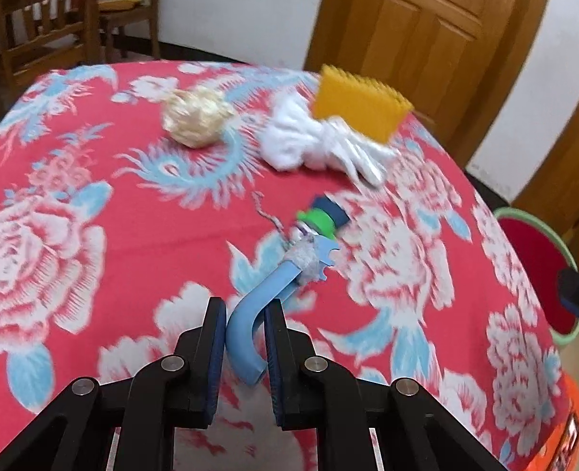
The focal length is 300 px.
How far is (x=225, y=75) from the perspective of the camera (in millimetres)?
341

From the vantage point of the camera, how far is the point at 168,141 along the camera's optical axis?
0.755 feet

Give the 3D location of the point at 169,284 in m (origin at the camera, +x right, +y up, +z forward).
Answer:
(-0.067, -0.028, 0.155)

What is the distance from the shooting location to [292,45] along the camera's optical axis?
1304mm

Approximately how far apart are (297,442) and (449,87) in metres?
1.685

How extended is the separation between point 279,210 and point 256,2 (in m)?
1.535

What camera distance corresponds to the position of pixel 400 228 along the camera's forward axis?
236mm

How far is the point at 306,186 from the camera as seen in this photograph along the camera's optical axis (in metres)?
0.236

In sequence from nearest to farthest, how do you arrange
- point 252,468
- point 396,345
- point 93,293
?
point 252,468 < point 93,293 < point 396,345

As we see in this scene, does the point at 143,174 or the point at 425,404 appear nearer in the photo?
the point at 425,404

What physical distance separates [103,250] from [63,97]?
24.2 cm

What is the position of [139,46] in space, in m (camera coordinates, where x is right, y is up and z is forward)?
(-0.986, 1.317, 1.538)

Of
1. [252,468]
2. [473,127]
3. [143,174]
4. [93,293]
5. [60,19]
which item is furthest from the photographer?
[473,127]

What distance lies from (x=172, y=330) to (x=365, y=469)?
0.122 meters

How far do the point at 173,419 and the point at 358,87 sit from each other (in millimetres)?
262

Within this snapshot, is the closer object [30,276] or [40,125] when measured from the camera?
[30,276]

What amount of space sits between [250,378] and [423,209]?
0.229 m

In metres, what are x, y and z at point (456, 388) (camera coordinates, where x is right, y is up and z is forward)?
(0.118, -0.102, 0.159)

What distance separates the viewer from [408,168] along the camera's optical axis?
0.304 meters

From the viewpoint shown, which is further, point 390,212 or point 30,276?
point 390,212

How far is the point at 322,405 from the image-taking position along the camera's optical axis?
0.066m

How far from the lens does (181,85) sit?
30.0cm

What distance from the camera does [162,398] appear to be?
6.0 cm
